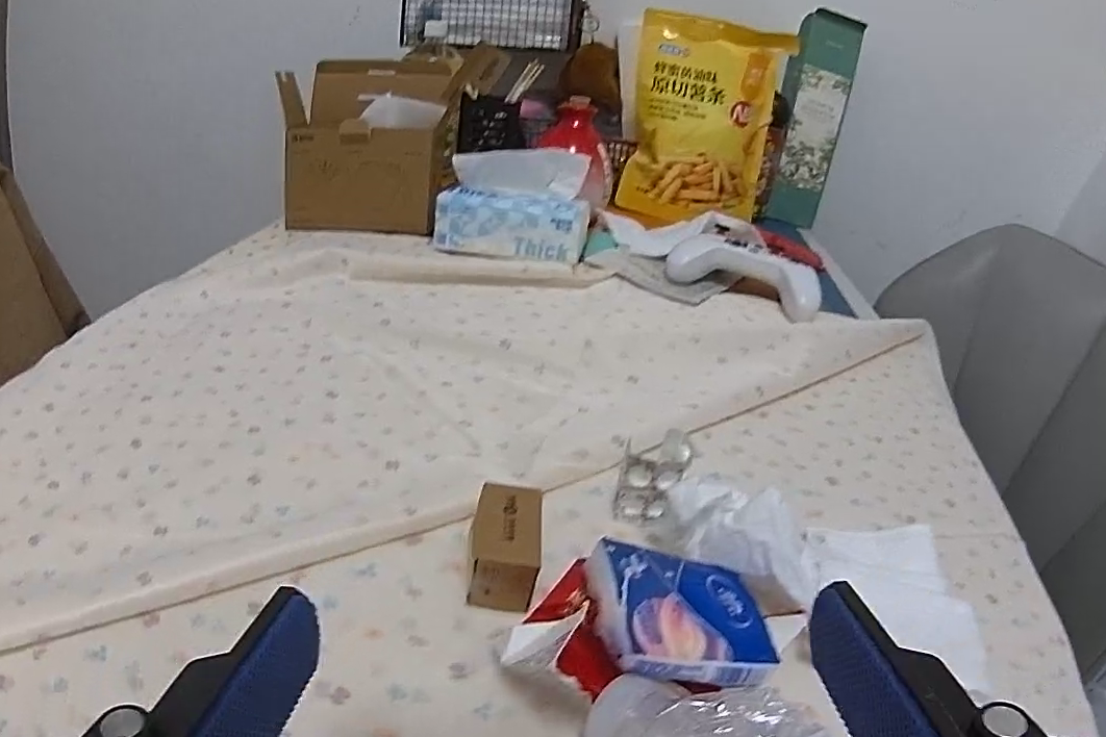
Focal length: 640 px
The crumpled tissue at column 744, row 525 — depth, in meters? About 0.257 meters
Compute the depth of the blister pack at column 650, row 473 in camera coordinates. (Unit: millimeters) About 299 millimeters
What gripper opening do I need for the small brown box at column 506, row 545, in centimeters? About 2.9 centimeters
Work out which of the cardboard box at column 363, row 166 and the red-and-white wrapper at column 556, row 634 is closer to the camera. The red-and-white wrapper
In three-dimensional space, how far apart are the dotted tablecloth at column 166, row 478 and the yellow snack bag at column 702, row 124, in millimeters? About 730 millimeters
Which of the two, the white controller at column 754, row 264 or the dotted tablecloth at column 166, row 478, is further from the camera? The white controller
